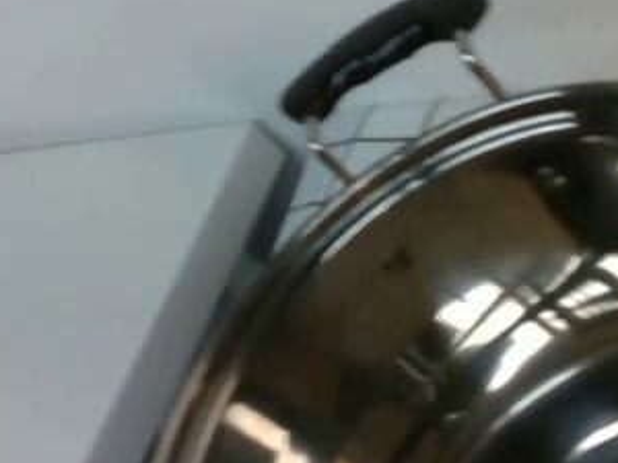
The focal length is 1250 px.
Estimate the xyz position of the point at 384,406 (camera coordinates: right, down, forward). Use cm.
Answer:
(2.7, 6.3, 45.0)

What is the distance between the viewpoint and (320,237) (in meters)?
0.428

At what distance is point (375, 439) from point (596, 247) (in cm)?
10.5

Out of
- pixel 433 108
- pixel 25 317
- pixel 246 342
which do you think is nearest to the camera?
pixel 246 342

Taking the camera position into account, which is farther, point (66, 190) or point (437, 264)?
point (66, 190)

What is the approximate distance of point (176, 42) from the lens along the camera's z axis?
27.61 inches

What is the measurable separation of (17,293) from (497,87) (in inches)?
19.20

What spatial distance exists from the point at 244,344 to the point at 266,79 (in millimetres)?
305

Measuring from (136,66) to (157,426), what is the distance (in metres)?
0.211

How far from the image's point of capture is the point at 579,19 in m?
0.541

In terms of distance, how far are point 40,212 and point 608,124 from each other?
0.559m

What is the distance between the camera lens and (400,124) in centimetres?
65.0

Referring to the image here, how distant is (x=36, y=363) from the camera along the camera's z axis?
759 mm

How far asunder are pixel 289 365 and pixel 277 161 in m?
0.360

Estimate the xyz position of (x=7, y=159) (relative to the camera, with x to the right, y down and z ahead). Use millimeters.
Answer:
(-223, -54, 941)

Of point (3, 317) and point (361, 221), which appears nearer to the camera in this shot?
point (361, 221)

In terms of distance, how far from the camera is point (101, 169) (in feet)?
2.766

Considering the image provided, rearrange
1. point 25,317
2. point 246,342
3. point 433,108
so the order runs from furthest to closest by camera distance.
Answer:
point 25,317, point 433,108, point 246,342

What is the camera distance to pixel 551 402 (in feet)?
1.491

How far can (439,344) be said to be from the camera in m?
0.451

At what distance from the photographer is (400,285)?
442 mm

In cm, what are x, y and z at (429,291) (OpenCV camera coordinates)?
(4.3, 2.1, 44.4)

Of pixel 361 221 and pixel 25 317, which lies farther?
pixel 25 317
